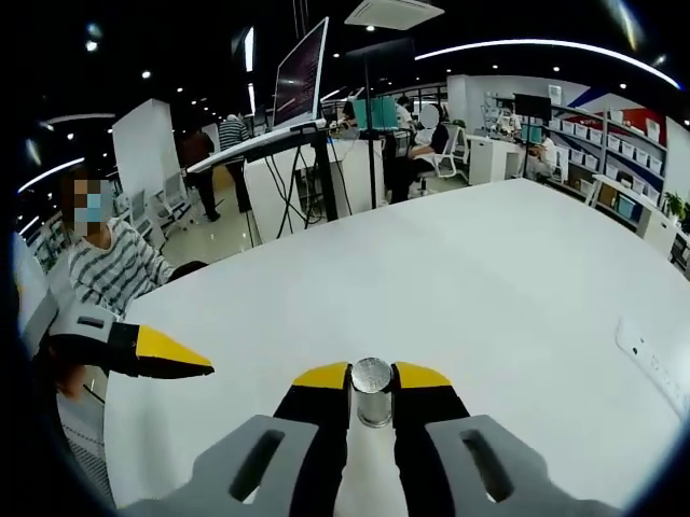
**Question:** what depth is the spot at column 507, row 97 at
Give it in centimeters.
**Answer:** 324.6 centimeters

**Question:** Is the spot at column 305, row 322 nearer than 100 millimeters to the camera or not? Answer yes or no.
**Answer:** no

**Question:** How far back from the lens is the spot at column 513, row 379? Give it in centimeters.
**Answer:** 13.3 centimeters

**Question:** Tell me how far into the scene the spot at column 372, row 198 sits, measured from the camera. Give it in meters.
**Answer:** 1.757 meters

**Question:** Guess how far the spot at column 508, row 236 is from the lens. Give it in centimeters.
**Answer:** 31.1 centimeters

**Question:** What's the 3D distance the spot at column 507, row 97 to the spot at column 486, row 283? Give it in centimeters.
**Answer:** 575.4 centimeters

